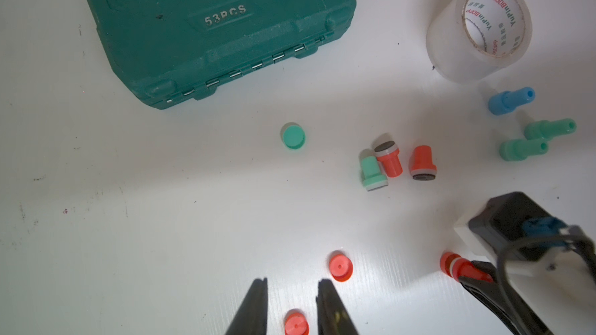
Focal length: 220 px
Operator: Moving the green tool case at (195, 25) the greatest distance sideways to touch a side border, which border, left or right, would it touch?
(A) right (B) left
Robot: A
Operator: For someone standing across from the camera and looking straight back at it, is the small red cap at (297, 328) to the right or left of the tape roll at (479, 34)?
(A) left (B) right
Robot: B
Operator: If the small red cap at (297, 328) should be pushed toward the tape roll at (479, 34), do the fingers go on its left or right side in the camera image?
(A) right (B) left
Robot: B
